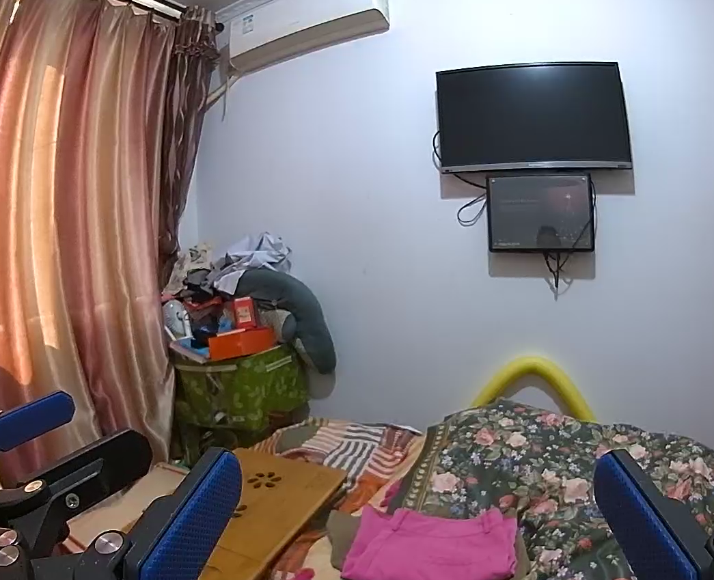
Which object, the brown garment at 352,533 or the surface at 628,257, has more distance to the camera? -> Farther: the surface at 628,257
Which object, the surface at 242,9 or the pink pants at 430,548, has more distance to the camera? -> Farther: the surface at 242,9
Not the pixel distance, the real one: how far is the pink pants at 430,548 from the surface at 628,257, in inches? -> About 52.2 inches, straight-line.
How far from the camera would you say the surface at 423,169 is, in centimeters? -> It's roughly 167.8 centimeters from the lens.
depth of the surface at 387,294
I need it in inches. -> Maybe 70.5 inches.
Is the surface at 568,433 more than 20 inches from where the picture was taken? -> Yep.
